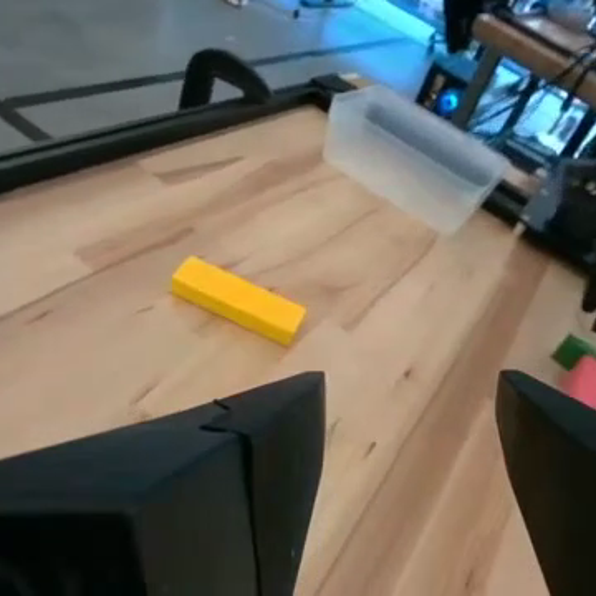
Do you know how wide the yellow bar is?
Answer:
31 mm
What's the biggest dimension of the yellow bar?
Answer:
92 mm
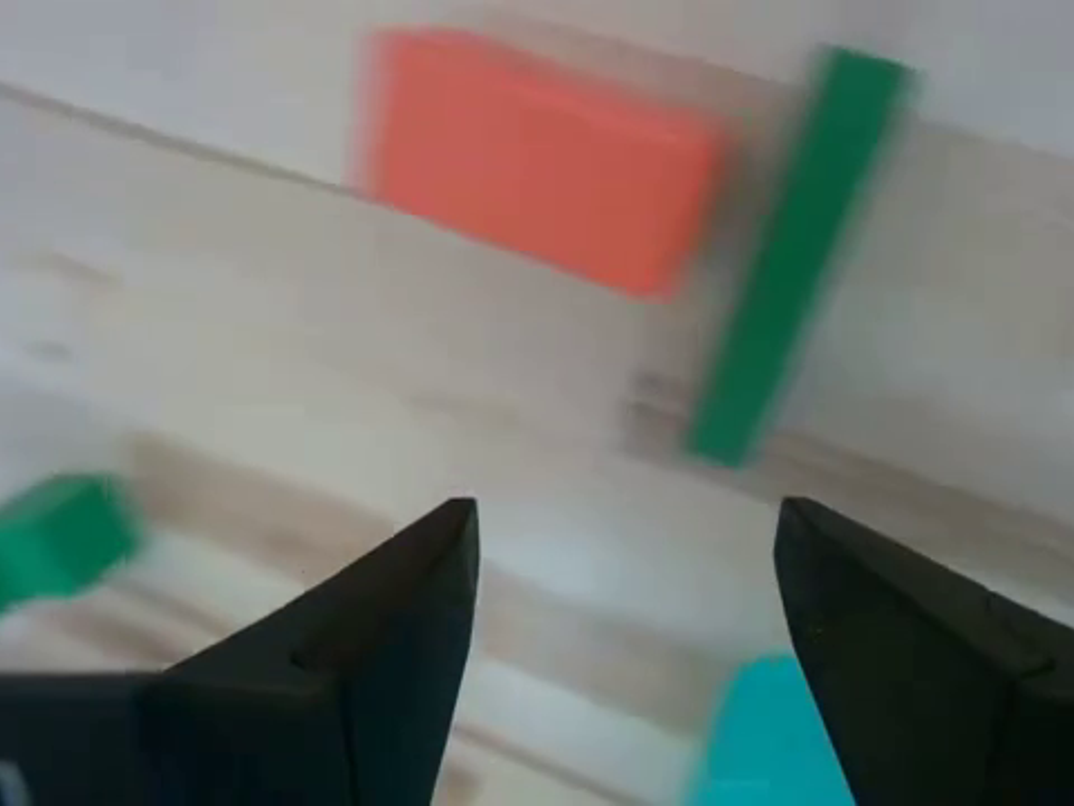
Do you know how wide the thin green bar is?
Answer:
12 mm
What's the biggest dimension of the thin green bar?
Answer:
73 mm
